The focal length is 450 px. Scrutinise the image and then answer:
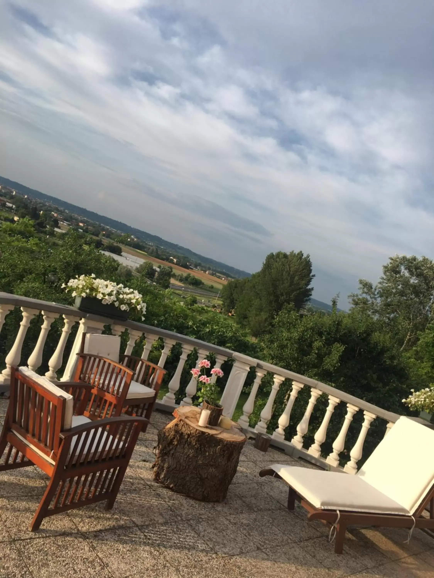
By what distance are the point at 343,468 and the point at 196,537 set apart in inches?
114

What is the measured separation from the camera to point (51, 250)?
644 inches

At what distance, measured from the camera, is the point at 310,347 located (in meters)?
14.3

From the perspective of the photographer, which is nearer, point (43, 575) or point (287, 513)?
point (43, 575)

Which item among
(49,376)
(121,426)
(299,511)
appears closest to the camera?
(121,426)

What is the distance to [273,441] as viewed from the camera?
5.15 meters

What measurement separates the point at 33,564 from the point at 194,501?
1455 mm

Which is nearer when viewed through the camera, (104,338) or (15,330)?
(104,338)

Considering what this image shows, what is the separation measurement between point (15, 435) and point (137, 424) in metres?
0.71

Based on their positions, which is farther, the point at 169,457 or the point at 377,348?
the point at 377,348

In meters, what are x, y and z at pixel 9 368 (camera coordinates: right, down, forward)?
(-1.87, 0.72, 4.04)

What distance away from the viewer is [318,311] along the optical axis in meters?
17.0

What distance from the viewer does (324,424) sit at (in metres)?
5.00

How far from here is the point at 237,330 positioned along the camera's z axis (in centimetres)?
1728

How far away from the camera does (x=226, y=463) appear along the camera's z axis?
347 centimetres

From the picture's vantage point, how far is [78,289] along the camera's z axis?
185 inches

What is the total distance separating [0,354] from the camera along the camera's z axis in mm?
14078

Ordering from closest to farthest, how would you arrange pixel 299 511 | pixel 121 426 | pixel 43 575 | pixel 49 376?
pixel 43 575
pixel 121 426
pixel 299 511
pixel 49 376

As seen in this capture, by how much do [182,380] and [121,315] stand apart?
1045cm

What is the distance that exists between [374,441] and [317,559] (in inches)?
417

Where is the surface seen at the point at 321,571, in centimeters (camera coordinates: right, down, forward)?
(68, 184, 292)

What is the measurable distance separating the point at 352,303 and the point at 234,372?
23.9 m

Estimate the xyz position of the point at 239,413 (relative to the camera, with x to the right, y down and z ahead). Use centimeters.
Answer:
(80, 454, 1630)
